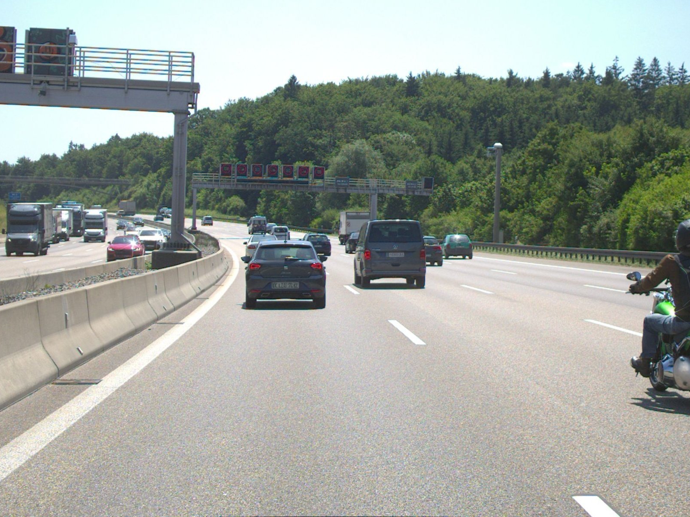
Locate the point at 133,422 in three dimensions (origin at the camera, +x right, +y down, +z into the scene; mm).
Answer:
(-1720, 1326, 12025)

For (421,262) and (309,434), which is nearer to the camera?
(309,434)

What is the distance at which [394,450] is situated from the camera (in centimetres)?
1050

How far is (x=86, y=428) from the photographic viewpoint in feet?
38.3

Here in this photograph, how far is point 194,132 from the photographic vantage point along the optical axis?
47.4 meters

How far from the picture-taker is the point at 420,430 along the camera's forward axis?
37.8 ft

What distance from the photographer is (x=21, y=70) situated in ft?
157

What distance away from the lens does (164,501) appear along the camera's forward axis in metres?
8.50

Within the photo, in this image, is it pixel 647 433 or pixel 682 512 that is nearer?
pixel 682 512

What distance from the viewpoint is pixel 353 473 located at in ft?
31.4

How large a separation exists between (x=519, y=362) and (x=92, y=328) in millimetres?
5194

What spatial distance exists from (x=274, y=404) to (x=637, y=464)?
4.46 m

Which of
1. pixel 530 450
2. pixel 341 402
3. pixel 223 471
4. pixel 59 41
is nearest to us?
pixel 223 471

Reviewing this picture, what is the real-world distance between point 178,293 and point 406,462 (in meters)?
19.5

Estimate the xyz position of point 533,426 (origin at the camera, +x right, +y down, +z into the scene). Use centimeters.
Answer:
(151, 134, 1190)

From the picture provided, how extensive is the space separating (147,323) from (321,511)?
14.8 metres

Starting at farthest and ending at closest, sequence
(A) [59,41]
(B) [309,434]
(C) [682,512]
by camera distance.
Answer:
(A) [59,41], (B) [309,434], (C) [682,512]

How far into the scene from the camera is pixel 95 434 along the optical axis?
1128cm

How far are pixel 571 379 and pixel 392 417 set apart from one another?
12.5 ft

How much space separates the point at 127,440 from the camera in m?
10.9

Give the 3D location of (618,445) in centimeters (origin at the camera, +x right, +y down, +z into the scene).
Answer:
(200, 136, 1084)

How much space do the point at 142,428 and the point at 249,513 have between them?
374 centimetres

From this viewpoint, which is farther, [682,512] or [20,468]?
[20,468]
